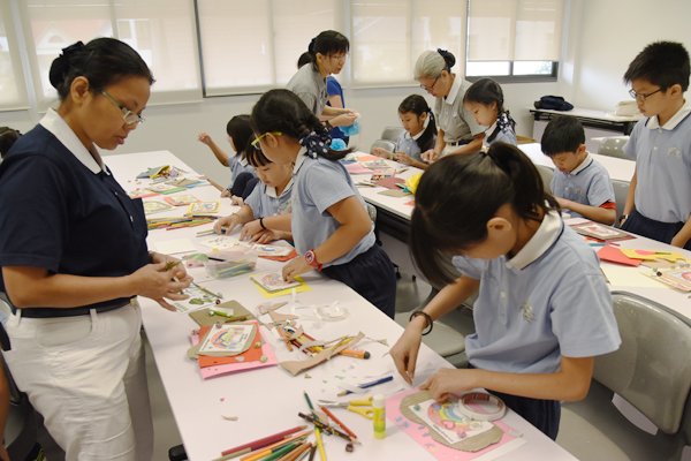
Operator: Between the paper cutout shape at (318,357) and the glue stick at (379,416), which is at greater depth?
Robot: paper cutout shape
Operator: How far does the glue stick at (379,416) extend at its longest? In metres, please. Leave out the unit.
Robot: 0.08
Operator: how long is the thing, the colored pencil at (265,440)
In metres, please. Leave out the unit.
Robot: 0.16
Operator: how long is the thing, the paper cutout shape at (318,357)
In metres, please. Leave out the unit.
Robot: 0.18
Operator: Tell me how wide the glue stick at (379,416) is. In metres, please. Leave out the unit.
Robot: 0.02
